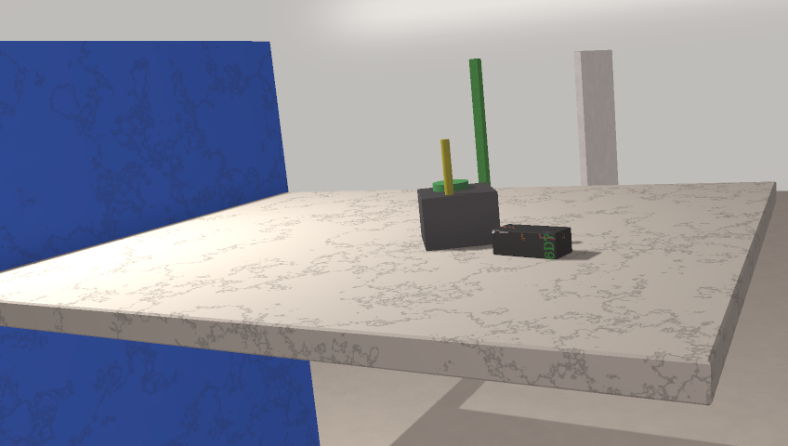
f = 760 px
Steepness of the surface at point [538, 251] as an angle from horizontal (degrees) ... 90
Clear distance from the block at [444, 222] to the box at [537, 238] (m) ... 0.026
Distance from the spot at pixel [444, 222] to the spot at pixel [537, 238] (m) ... 0.122
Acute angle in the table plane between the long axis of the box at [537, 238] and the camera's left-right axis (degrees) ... 41
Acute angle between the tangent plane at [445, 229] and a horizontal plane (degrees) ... 90
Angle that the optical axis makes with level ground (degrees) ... 10
